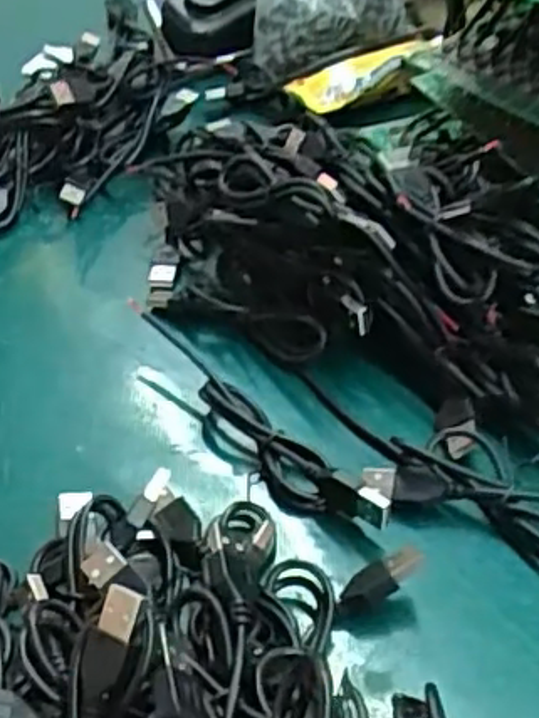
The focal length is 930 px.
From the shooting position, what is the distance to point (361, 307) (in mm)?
396

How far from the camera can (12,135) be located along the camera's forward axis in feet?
1.73

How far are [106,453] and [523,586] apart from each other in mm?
164

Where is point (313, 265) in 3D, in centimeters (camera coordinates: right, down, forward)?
(1.8, -4.0, 42.6)

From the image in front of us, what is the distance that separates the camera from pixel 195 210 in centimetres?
47.0

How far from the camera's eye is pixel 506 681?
29.7 cm

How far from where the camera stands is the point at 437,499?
1.130 feet

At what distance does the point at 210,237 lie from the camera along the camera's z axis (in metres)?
0.48

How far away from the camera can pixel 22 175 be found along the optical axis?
1.686 ft

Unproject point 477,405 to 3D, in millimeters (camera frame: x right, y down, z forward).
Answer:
(83, 20, 386)

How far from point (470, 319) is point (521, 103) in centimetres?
13.6

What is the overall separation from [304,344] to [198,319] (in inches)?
2.19

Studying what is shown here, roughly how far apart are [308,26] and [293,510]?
0.36 metres

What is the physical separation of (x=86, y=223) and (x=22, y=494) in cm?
20.2

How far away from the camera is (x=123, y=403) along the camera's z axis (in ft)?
1.29

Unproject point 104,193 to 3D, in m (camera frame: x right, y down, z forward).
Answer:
(-0.093, -0.090, 0.524)

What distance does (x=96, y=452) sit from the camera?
0.37 m
